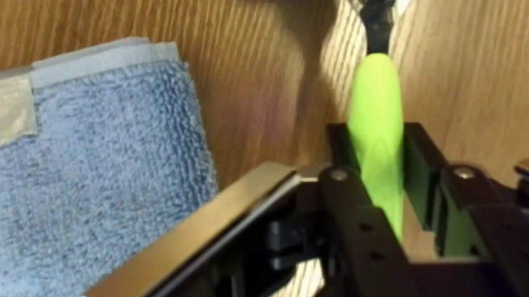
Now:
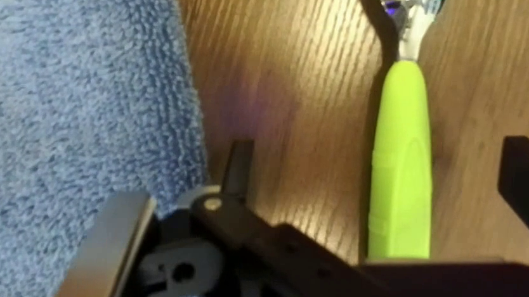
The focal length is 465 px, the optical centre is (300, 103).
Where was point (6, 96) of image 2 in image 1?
[63, 165]
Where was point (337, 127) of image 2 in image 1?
hidden
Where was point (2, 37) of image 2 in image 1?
[59, 120]
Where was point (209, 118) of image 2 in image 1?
[223, 172]
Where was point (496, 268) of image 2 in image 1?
on the gripper
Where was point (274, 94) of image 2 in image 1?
[275, 150]
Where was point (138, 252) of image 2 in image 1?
on the gripper
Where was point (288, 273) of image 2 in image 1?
on the gripper
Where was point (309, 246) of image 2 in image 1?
on the gripper
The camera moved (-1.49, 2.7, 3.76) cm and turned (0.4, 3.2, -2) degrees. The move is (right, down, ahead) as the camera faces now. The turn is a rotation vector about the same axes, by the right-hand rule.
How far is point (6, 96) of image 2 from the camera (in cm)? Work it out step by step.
Match in image 1: (63, 165)
Lens distortion: small
With the camera's turn undone = (63, 165) rotated by (-0.4, -3.2, 2) degrees = (27, 161)
Disparity in y = 161 - 96 = 65 px
Pixels from centre = 161 - 103 = 58 px
Depth = (focal length * move down - pixels from centre * move ahead) / disparity = (465 * 2.7 - 58 * 3.76) / 65 = (1255.5 - 218.08) / 65 = 1037.42 / 65 = 16.0 cm
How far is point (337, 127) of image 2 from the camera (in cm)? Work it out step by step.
Match in image 1: hidden, so can't triangulate
Estimated depth ≈ 19.0 cm
